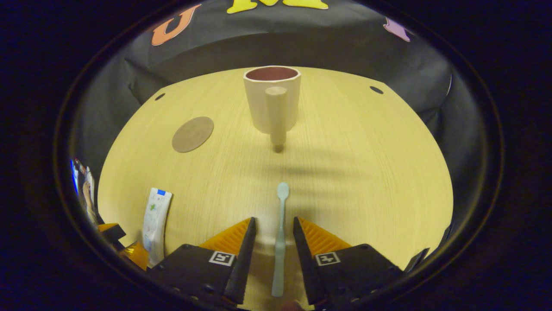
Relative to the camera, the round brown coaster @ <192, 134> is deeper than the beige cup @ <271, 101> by 10.1cm.
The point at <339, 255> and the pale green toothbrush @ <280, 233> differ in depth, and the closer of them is the point at <339, 255>.
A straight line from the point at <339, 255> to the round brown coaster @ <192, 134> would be 29.1cm long.
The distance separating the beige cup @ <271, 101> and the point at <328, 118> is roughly 16.3cm.
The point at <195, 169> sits 18.9cm from the camera.
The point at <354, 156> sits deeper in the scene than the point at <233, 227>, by 8.2cm.
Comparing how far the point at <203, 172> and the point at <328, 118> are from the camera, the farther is the point at <328, 118>.
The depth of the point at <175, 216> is 14.5cm.
